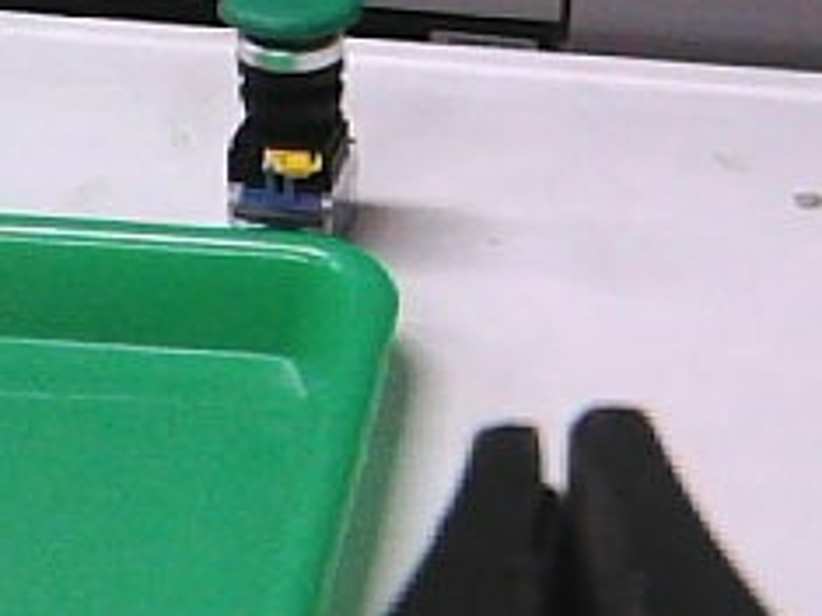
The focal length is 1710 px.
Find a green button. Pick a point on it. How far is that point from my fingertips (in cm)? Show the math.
Where the fingertips would meet: pixel (583, 547), depth: about 11.7 cm
Green button: pixel (274, 5), depth: about 45.5 cm
Ahead = object depth - fingertip depth = 45.5 - 11.7 = 33.8 cm
Right of the fingertips: about -8.0 cm
Down from the fingertips: about -5.2 cm
Straight-line distance = sqrt(ahead^2 + right^2 + down^2) = sqrt(33.8^2 + (-8.0)^2 + (-5.2)^2) = 35.1 cm
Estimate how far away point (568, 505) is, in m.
0.100
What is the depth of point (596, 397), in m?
0.435
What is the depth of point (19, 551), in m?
0.377
